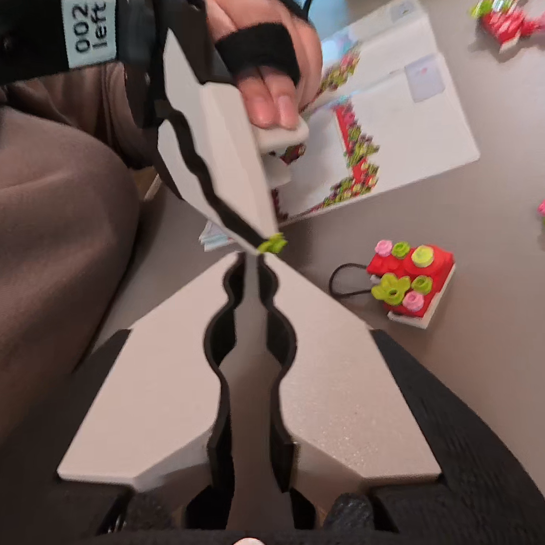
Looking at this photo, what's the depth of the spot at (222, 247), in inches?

10.4

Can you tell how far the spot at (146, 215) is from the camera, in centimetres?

35.7

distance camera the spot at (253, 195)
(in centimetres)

15.3

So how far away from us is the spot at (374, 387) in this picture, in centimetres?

8.1

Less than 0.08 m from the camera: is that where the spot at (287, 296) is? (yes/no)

no

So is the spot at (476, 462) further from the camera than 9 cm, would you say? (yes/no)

no

